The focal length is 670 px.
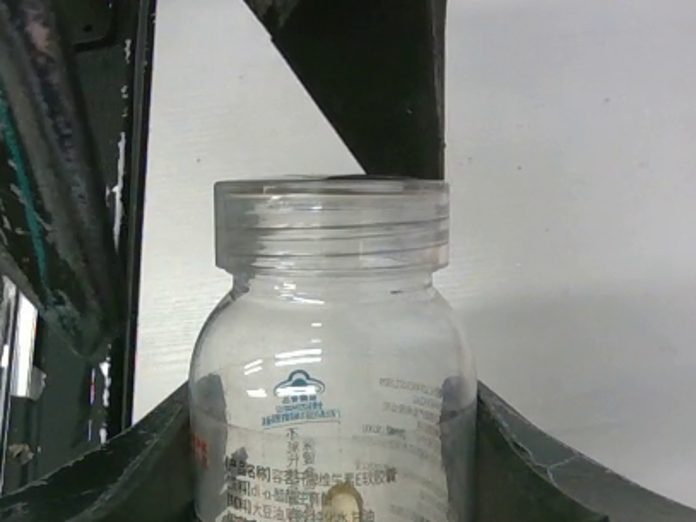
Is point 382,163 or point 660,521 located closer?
point 660,521

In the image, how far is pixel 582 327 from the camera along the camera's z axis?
32.9cm

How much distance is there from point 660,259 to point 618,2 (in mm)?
157

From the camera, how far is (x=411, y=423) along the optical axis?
10.0 centimetres

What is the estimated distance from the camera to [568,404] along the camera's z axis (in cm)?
31.7

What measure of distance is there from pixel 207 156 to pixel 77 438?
0.18 m

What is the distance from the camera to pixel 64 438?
0.35 meters

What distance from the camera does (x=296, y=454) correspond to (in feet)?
0.32

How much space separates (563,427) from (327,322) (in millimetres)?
249

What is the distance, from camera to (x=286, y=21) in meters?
0.17

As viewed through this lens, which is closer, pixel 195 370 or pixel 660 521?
pixel 660 521

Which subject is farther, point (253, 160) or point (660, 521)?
point (253, 160)

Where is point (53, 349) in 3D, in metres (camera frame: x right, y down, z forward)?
(-0.165, 0.050, 0.371)

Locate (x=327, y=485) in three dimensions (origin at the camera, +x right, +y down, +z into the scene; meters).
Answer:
(-0.003, 0.033, 0.096)

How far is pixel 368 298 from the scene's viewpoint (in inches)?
4.00

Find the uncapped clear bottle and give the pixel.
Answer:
(329, 413)

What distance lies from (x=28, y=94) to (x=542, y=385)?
287 mm

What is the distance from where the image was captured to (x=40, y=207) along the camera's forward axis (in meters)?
0.09
